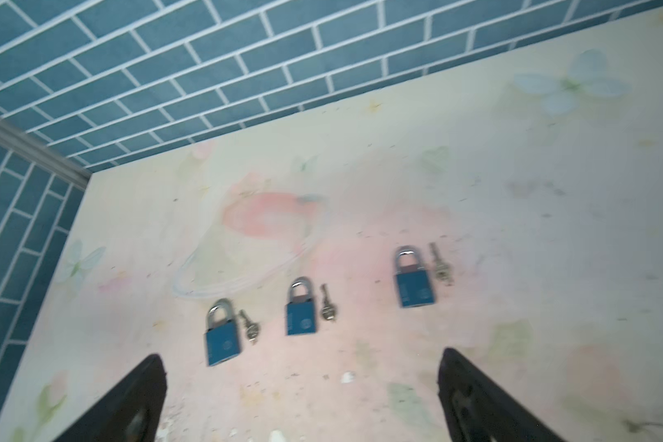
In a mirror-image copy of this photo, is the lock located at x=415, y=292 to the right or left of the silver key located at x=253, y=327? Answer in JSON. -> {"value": "left"}
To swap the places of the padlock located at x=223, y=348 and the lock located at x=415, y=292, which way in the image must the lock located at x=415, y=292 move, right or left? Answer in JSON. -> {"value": "left"}
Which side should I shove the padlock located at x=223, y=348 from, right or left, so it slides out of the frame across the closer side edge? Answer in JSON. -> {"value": "right"}
